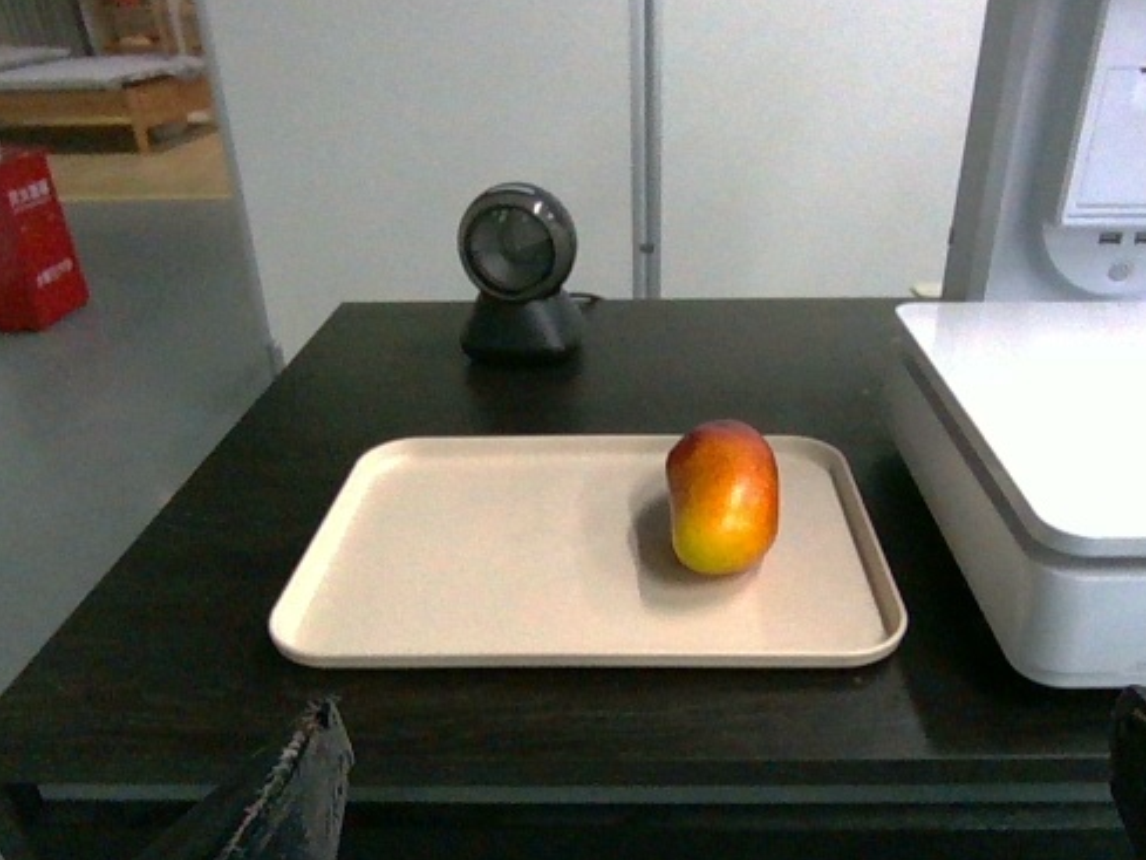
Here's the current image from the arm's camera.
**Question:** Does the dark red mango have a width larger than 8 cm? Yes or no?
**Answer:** No

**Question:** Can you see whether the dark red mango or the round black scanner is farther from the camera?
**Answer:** round black scanner

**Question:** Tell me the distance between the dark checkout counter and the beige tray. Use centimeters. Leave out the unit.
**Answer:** 15.2

